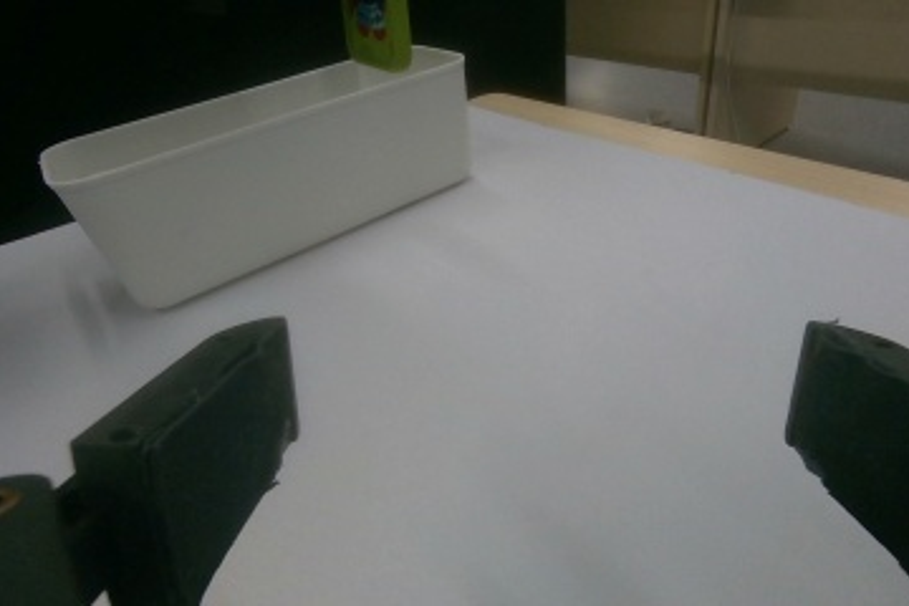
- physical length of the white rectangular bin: 253 millimetres
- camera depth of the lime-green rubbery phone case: 395 millimetres
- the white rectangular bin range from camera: 324 millimetres
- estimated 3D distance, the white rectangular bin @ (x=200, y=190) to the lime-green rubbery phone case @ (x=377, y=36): 170 millimetres
